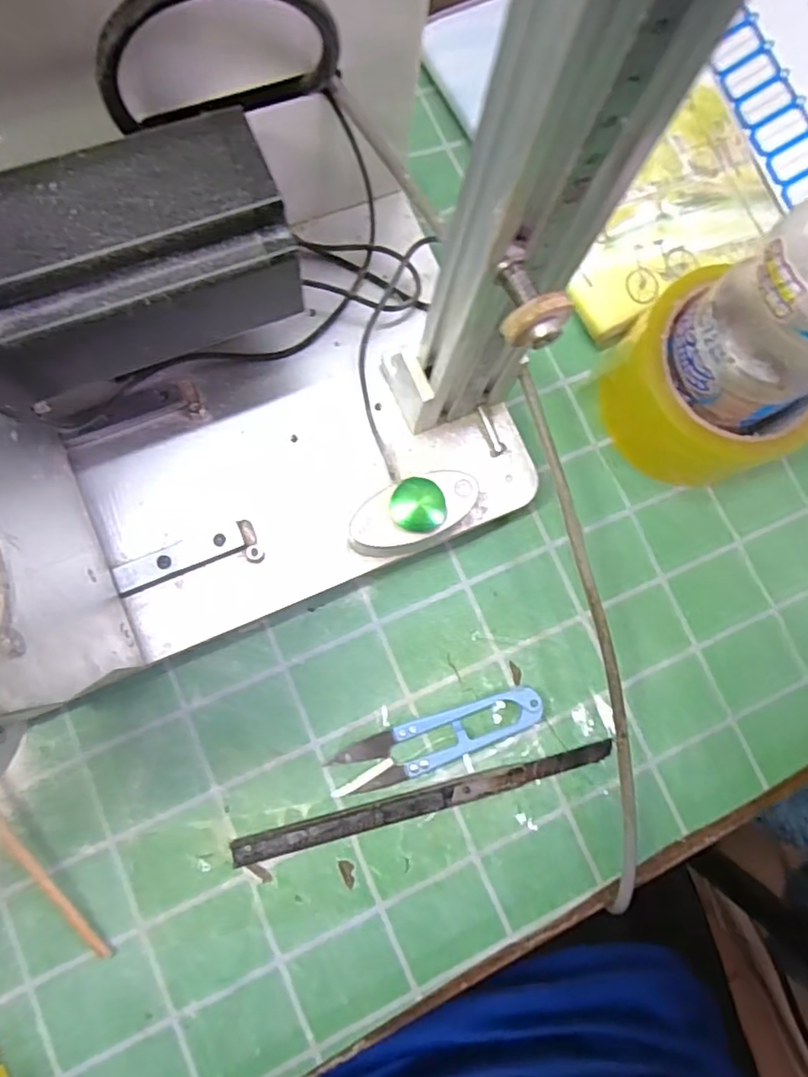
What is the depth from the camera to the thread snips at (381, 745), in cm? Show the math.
Edge pixels: (328, 765), (540, 697)
True span across the line of sight ≈ 10.4 cm
Apparent span = √((540 - 328)² + (765 - 697)²) = 223 px
Focal length ≈ 610 px
Distance = focal length × true span / apparent span = 610 × 10.4 / 223 = 28.4 cm
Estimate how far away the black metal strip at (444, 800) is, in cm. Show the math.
Edge pixels: (231, 856), (612, 746)
True span across the line of sight ≈ 18.3 cm
Apparent span = √((612 - 231)² + (856 - 746)²) = 397 px
Distance = focal length × true span / apparent span = 610 × 18.3 / 397 = 28.1 cm
